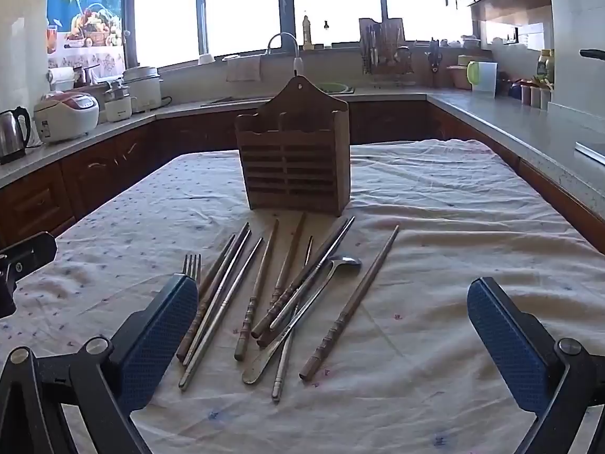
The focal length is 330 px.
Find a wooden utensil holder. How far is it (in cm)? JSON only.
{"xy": [294, 163], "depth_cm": 42.6}
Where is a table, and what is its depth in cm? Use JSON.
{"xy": [455, 427], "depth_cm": 14.3}
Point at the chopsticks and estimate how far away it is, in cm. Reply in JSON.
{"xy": [350, 309], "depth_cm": 25.8}
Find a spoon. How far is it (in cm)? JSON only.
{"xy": [344, 264], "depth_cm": 32.4}
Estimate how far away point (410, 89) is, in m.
1.600
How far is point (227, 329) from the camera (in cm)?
24.2
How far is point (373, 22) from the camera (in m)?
1.736
